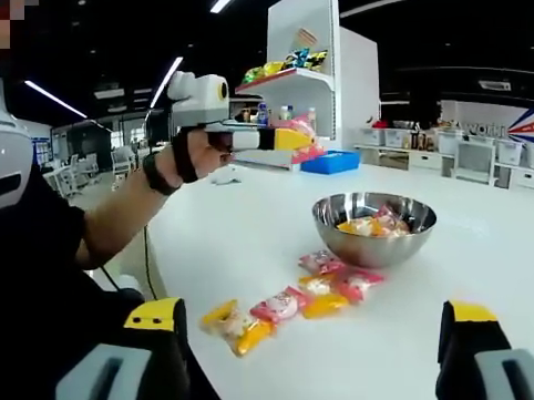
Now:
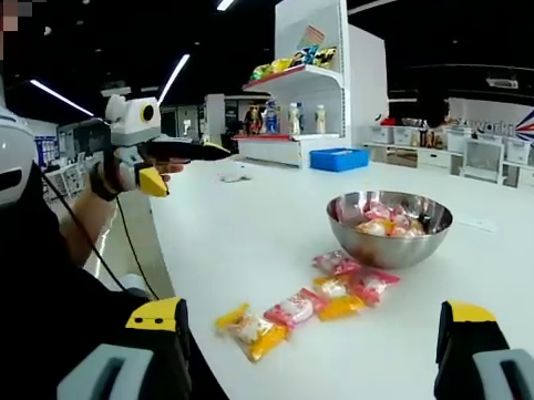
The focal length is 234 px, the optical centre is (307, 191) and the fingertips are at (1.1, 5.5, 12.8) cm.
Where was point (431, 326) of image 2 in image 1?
[417, 324]
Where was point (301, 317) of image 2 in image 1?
[287, 314]
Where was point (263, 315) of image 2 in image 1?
[249, 311]
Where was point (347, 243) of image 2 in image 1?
[332, 243]
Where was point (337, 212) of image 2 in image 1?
[323, 213]
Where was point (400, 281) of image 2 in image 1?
[384, 280]
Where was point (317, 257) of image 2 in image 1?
[303, 257]
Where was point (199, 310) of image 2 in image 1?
[190, 308]
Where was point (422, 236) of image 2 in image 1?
[406, 236]
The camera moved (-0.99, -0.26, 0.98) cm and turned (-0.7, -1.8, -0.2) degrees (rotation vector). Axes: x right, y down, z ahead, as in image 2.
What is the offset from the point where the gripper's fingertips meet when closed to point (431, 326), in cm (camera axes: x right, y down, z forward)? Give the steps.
In image 1: (417, 324)
Lens distortion: too large to triangulate
Depth by eye ≈ 21.2 cm
Right of the camera ≈ 14.5 cm
Down from the camera ≈ 15.8 cm
Offset = (right, down, depth) - fingertips = (14.5, 15.8, 21.2) - (1.1, 5.5, 12.8) = (13.4, 10.3, 8.4) cm
Between the fingers? no
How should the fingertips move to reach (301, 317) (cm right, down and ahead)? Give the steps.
In image 1: (287, 314)
Lens distortion: too large to triangulate
Depth by eye ≈ 23.6 cm
Right of the camera ≈ -0.6 cm
Down from the camera ≈ 14.2 cm
Offset = (right, down, depth) - fingertips = (-0.6, 14.2, 23.6) - (1.1, 5.5, 12.8) = (-1.7, 8.7, 10.8) cm
Between the fingers? no
